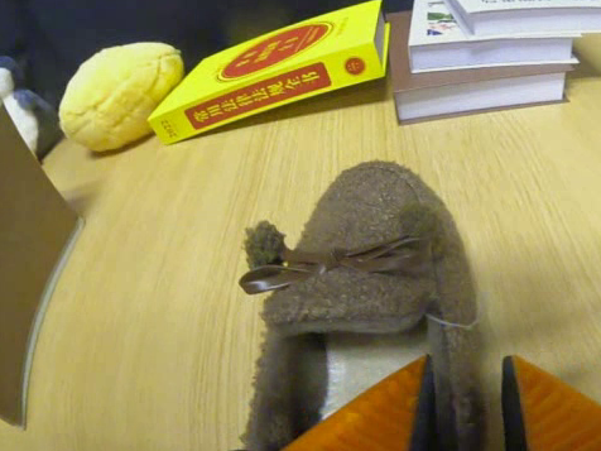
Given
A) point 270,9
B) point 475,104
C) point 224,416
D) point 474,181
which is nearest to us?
point 224,416

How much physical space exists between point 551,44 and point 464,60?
0.267 feet

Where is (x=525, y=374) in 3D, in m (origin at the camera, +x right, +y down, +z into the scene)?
(0.069, 0.059, 0.114)

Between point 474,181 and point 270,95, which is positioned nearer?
point 474,181

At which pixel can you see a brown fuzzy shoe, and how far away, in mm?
(359, 282), 152 mm

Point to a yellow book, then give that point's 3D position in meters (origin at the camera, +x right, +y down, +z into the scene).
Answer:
(270, 70), at (-0.038, -0.162, 0.368)

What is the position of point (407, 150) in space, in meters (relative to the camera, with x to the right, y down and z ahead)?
(0.081, -0.066, 0.307)

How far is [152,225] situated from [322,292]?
0.245 m

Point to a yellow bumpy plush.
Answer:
(121, 92)

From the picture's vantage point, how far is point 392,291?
0.145 meters

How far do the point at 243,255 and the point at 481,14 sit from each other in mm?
283

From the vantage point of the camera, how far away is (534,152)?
0.835 feet

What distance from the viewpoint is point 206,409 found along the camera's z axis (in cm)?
20.3

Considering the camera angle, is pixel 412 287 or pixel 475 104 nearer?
pixel 412 287

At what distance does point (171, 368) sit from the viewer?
234mm

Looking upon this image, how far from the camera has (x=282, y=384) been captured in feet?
0.505

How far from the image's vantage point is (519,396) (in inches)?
4.04

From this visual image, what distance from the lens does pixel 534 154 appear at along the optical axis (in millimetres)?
254

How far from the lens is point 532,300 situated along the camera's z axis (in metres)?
0.178

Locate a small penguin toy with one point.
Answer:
[11,99]

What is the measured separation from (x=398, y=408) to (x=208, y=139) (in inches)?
15.12
